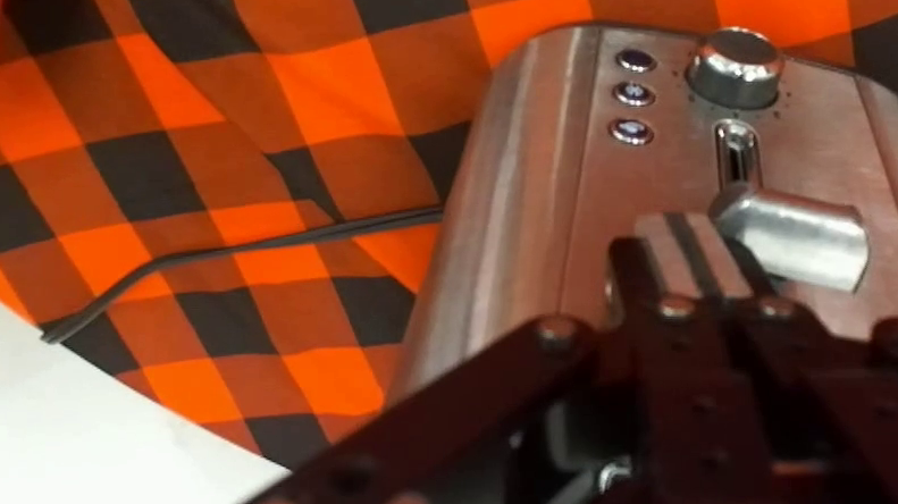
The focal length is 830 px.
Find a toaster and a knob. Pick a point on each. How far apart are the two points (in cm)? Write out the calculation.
Toaster: pixel (530, 190), depth ~ 20.5 cm
Knob: pixel (735, 70), depth ~ 23.4 cm
Difference across the image ~ 6.7 cm
Depth difference = 23.4 - 20.5 = 2.9 cm
Total distance = sqrt(difference across the image**2 + depth difference**2) = sqrt(6.7**2 + 2.9**2) = 7.3 cm
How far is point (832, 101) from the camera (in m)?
0.25
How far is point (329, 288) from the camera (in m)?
0.37
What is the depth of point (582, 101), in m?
0.23
